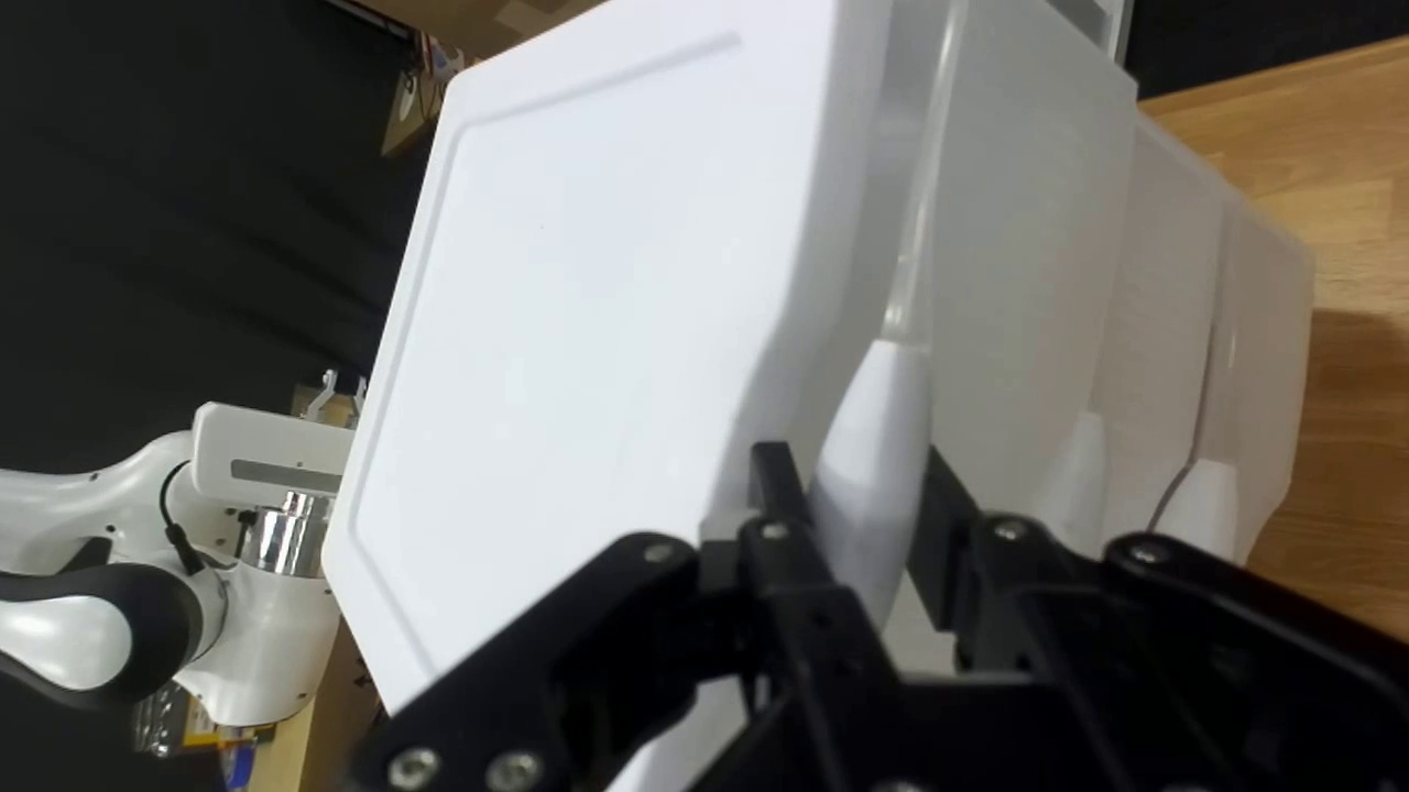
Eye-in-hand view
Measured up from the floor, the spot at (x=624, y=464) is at 0.300 meters.
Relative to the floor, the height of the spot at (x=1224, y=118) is 0.000 meters.
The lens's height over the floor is 0.420 meters.
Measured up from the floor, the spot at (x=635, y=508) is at 0.300 meters.
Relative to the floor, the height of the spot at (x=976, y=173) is 0.269 meters.
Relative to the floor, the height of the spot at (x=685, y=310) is 0.302 meters.
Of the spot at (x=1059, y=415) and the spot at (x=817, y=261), the spot at (x=817, y=261) is higher.
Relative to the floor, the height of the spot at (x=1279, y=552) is 0.000 meters.
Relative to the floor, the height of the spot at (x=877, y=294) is 0.287 meters.
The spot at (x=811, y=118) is 0.306 meters above the floor.
